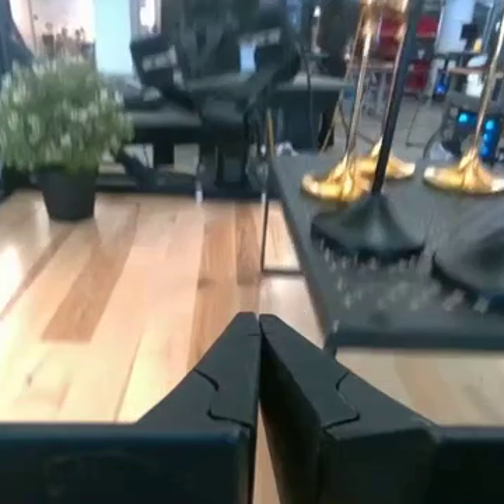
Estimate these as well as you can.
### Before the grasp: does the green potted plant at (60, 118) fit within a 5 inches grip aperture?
Nope.

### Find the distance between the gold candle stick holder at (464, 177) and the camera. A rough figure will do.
15 inches.

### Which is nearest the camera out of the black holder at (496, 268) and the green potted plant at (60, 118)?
The black holder.

